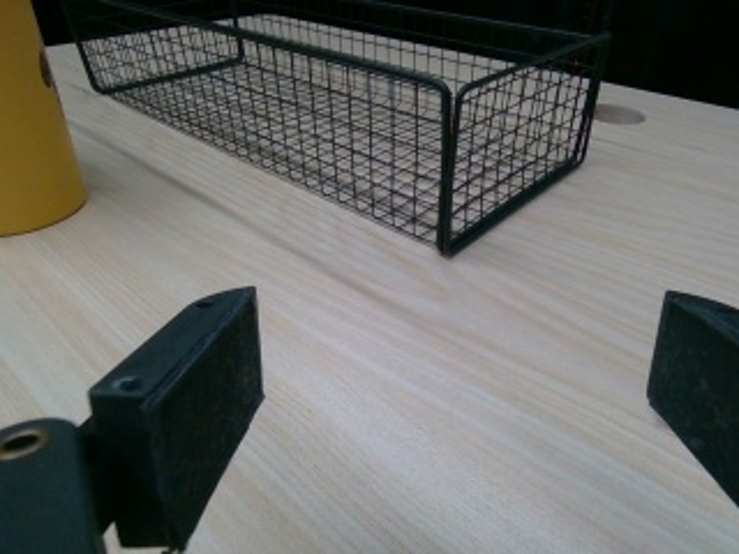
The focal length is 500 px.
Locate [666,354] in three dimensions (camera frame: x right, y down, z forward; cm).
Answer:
(5.2, 1.4, 8.4)

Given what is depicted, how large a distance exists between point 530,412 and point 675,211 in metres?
0.174

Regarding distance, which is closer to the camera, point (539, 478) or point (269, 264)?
point (539, 478)

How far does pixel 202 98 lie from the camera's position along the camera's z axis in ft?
1.396

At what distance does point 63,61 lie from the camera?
1.726 feet

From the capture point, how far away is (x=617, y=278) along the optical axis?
0.715 feet

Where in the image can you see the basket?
(377, 105)

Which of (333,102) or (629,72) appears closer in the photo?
(333,102)

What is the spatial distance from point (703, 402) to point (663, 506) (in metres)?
0.078

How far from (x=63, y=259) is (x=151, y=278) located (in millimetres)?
47

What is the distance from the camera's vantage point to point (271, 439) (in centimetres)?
15.8

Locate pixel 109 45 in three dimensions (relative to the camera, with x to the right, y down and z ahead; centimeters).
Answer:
(-26.0, -23.4, 52.2)

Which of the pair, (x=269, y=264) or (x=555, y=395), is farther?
(x=269, y=264)

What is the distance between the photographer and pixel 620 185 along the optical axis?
288 mm

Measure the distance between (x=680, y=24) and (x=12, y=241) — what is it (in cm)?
168.9

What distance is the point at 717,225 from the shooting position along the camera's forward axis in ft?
0.823

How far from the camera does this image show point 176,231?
0.847 ft

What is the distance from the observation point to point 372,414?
164 millimetres
